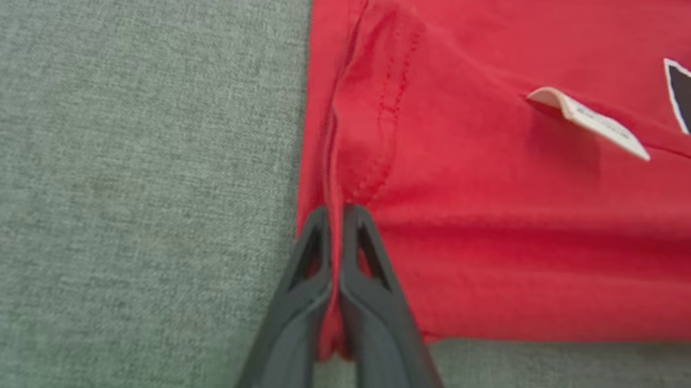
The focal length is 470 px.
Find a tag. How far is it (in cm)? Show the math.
Position in the image: (588, 122)
Edges: (535, 90), (644, 149)
Size in pixels = √((644 - 535)² + (149 - 90)²) = 124 px
Actual size ≈ 3.6 cm
Distance = focal length × actual size / size in pixels = 470 × 3.6 / 124 = 13.6 cm
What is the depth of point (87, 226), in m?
0.111
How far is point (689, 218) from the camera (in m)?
0.129
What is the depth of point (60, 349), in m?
0.099
